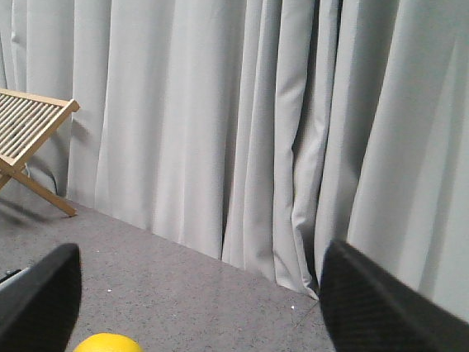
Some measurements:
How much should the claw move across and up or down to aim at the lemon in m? The move is 0.100 meters to the left and 0.261 meters down.
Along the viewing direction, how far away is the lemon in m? Close to 0.422 meters.
